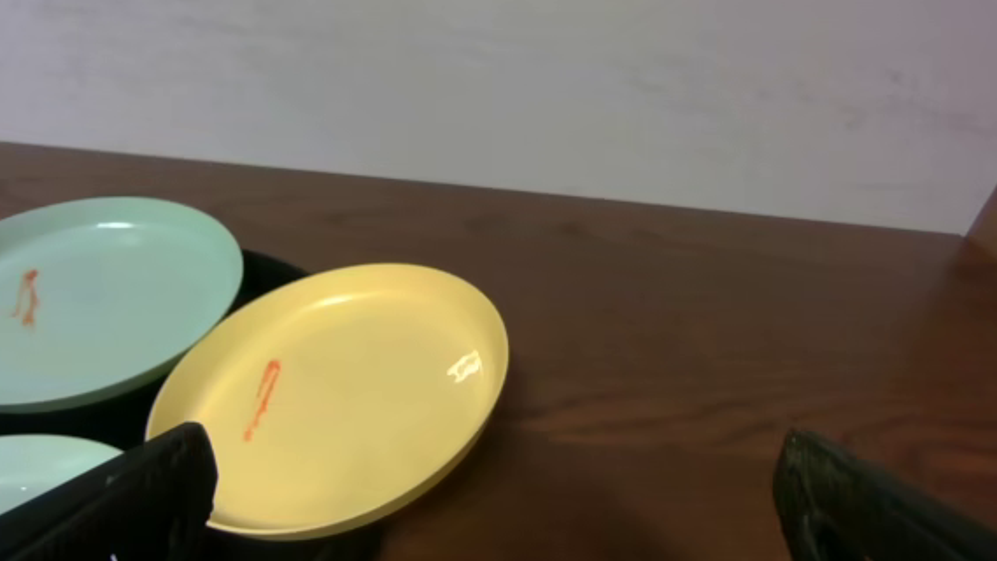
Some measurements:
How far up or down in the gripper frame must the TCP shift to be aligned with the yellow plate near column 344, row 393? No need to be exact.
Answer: The gripper should go 12 cm down.
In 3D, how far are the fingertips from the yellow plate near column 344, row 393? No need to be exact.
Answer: The yellow plate near column 344, row 393 is 24 cm away.
